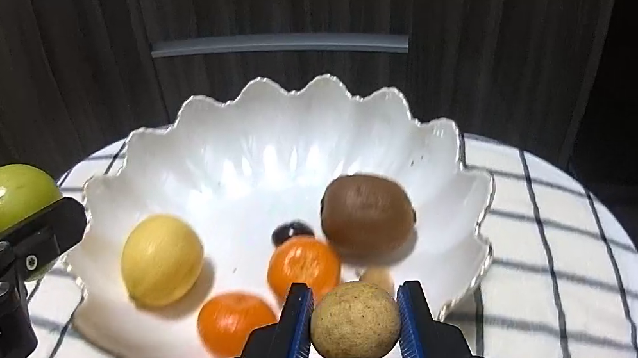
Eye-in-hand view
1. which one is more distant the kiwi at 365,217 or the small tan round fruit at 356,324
kiwi
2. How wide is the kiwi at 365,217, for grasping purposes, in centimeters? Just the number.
6.2
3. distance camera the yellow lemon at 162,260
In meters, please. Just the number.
0.223
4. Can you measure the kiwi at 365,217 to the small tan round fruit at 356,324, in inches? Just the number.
5.8
